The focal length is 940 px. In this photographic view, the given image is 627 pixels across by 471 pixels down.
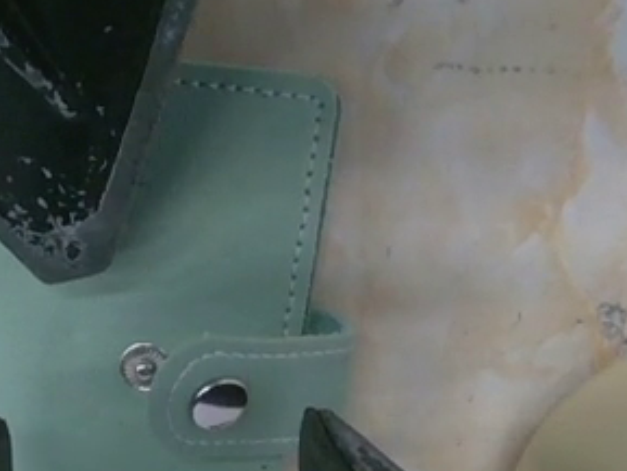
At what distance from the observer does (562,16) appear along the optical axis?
174 millimetres

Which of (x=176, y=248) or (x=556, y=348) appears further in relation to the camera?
(x=556, y=348)

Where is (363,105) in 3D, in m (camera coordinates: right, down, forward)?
(0.008, -0.023, 0.172)

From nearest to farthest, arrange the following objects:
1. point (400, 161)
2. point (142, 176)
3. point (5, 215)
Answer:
point (5, 215) → point (142, 176) → point (400, 161)

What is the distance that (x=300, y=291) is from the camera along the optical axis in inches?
6.38

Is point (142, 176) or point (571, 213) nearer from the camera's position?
point (142, 176)

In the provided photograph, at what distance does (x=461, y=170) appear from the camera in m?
0.178

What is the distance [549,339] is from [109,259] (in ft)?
0.296

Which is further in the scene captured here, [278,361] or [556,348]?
[556,348]

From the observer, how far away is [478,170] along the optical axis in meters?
0.178

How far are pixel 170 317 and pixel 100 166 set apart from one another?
39 millimetres

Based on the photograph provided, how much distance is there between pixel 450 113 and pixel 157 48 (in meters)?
0.075

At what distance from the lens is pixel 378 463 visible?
0.120 meters

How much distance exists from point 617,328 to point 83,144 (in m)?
0.114

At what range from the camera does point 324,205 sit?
0.531 ft

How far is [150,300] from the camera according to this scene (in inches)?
6.19

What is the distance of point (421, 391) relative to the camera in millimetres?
186

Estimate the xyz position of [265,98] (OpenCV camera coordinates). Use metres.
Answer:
(-0.008, -0.022, 0.156)

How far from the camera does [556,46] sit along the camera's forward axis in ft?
0.575

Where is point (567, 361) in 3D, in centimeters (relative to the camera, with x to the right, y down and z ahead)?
(4.8, 2.5, 18.9)

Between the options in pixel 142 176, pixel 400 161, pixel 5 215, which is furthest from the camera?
pixel 400 161

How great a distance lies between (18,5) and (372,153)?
0.263 feet

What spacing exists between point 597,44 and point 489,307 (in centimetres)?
5.1
